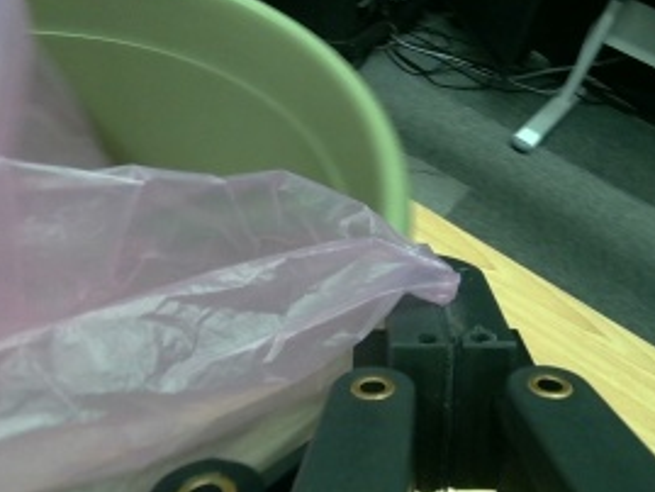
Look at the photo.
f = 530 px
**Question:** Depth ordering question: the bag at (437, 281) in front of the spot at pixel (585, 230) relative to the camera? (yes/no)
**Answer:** Yes.

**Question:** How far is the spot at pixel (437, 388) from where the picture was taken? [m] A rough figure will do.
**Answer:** About 0.08m.

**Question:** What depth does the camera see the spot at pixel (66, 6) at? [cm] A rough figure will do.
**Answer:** About 21cm.

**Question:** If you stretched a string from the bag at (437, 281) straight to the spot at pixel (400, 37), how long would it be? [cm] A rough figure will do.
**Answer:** About 195cm.

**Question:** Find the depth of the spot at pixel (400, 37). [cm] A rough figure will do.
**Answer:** About 188cm.

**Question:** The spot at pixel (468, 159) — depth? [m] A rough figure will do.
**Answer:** About 1.52m.

